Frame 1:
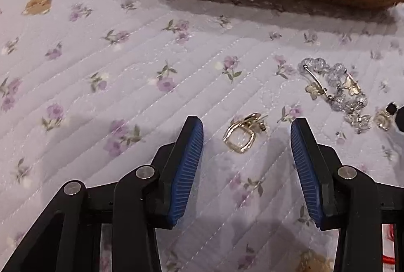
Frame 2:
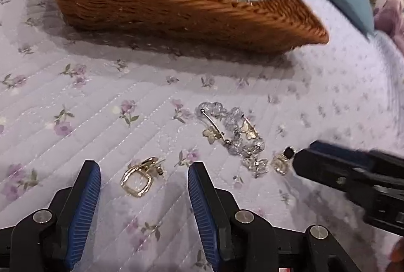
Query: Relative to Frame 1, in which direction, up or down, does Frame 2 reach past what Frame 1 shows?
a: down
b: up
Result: b: up
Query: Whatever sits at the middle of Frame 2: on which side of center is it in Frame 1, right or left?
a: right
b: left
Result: a: right
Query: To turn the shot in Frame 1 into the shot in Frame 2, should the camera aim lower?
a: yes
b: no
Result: b: no
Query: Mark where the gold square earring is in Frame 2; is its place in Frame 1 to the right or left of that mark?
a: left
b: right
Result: b: right
